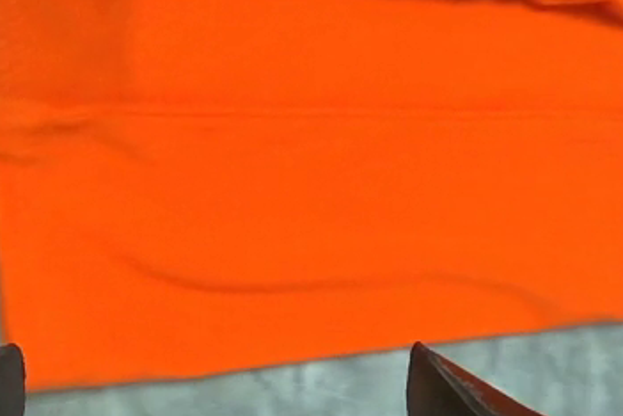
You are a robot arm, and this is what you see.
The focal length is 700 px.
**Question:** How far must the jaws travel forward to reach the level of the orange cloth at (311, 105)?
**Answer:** 142 mm.

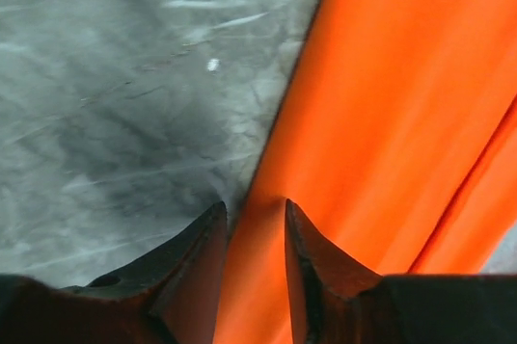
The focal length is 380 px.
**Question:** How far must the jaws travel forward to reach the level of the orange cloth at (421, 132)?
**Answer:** 41 mm.

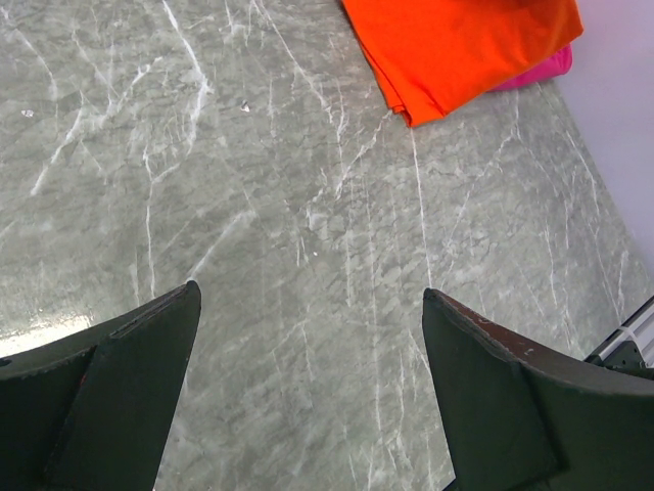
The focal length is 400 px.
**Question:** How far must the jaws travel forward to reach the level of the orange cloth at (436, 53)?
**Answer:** 413 mm.

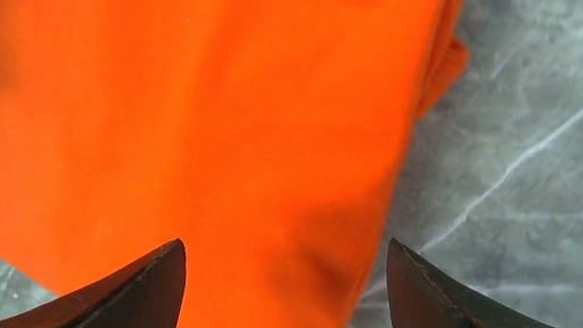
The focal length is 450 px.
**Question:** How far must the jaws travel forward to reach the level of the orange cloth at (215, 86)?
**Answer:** 67 mm.

